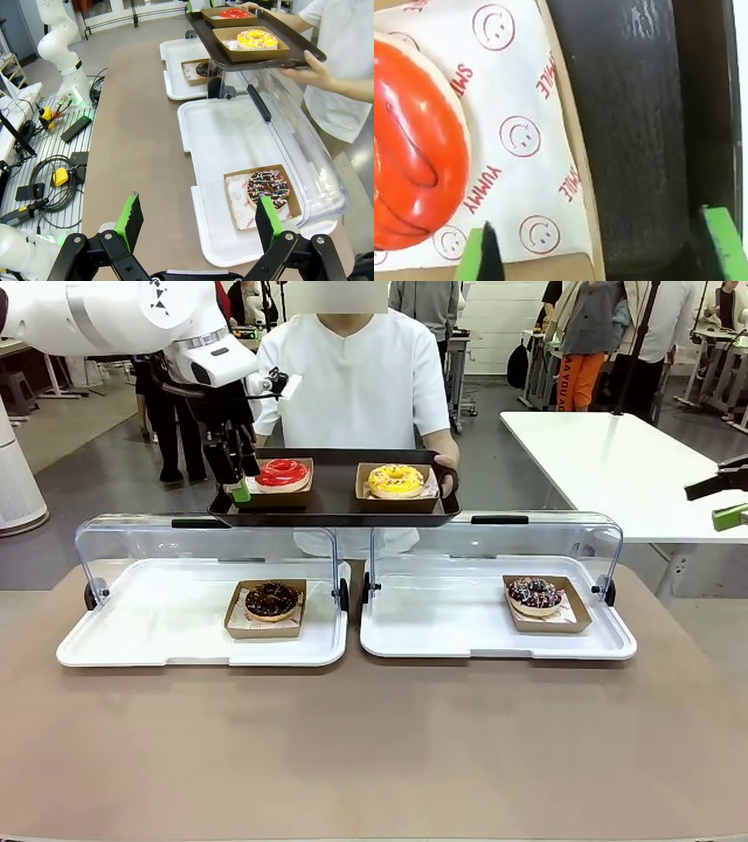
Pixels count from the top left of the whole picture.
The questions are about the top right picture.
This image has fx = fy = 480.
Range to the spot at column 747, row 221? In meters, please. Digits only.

0.410

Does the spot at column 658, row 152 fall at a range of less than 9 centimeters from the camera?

Nope

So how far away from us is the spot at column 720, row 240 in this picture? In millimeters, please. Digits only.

127

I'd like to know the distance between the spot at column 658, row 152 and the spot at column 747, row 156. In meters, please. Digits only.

0.221

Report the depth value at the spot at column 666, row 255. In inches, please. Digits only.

8.6

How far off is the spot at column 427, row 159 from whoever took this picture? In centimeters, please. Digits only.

16.7

